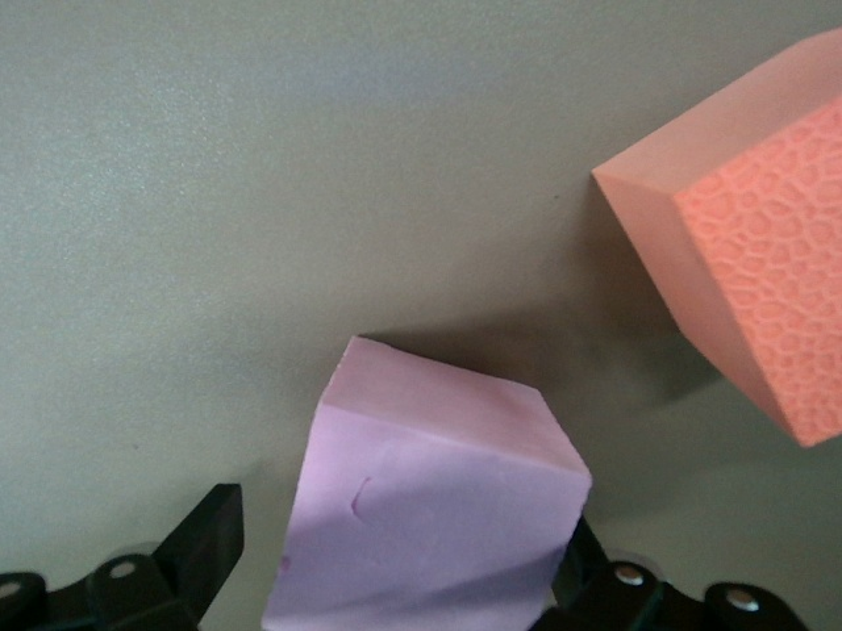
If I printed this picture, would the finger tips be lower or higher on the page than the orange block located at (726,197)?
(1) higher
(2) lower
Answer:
2
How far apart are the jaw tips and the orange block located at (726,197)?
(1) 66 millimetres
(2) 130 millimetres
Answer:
2
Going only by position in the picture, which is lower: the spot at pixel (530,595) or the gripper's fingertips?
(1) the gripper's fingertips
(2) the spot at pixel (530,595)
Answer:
2
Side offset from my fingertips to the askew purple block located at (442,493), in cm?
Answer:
1.4 centimetres to the right.
